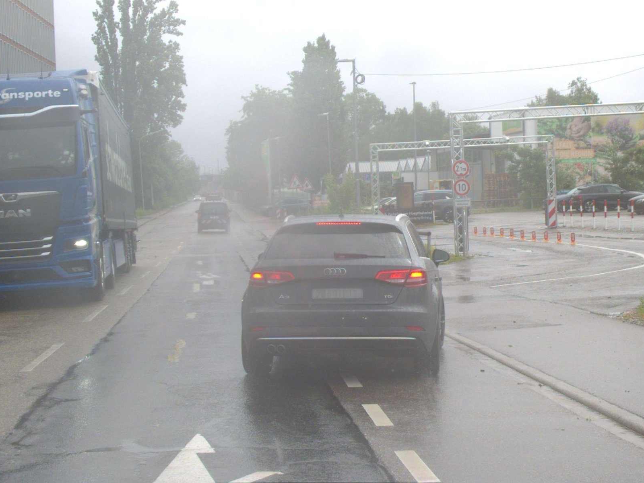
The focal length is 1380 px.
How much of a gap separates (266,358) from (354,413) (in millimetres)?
896

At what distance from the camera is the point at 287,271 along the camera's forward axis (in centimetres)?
1133

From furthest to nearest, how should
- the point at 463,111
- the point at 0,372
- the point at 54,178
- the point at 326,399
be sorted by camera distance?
the point at 463,111 → the point at 54,178 → the point at 0,372 → the point at 326,399

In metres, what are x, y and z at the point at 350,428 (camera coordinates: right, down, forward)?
(0.19, 1.25, 9.26)

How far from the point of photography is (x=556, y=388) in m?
11.3

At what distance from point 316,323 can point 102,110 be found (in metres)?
14.4

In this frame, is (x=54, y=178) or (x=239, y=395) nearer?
(x=239, y=395)

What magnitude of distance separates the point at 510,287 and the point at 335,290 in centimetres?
1248

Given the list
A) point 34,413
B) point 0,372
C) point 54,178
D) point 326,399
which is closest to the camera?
point 34,413

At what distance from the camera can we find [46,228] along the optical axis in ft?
73.6

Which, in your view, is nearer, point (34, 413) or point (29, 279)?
point (34, 413)

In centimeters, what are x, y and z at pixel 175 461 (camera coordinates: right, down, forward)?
(-88, 131, 827)

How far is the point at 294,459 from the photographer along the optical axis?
11352mm

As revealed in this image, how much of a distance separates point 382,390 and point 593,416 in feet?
7.09

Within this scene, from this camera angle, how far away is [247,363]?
11.4 meters

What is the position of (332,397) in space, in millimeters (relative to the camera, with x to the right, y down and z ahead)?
(83, 1263, 11243)

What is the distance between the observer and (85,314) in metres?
20.1

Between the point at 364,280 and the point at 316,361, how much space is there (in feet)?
2.53

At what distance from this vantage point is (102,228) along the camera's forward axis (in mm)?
22620

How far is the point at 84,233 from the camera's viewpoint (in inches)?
886

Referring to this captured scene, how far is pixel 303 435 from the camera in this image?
11.3m

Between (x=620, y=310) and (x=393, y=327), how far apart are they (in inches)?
301

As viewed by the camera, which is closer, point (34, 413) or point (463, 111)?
point (34, 413)
